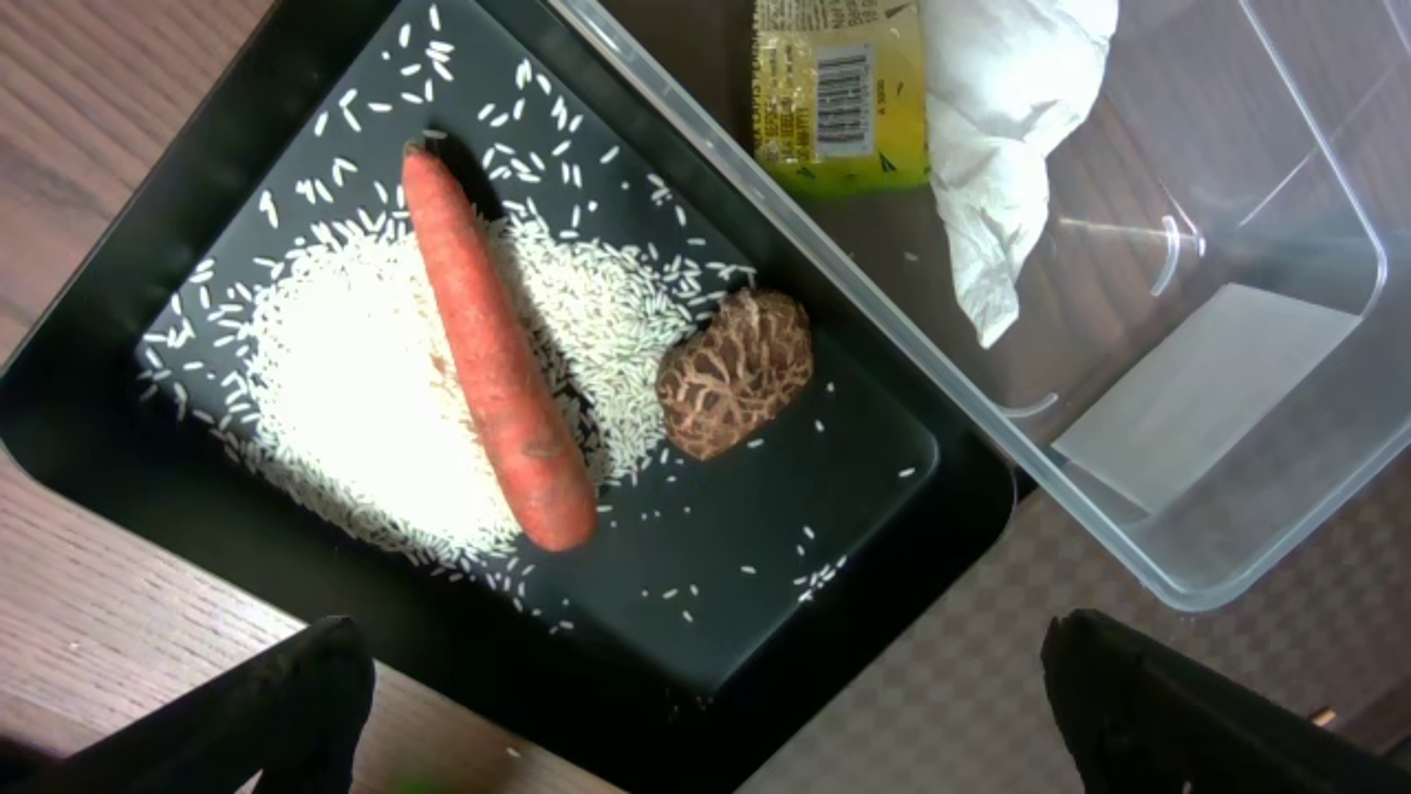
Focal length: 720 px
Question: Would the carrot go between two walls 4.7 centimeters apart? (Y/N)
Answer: Y.

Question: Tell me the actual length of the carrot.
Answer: 13.1 centimeters.

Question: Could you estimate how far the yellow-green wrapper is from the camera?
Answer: 20.9 centimeters.

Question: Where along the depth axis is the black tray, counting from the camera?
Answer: 29.0 centimeters.

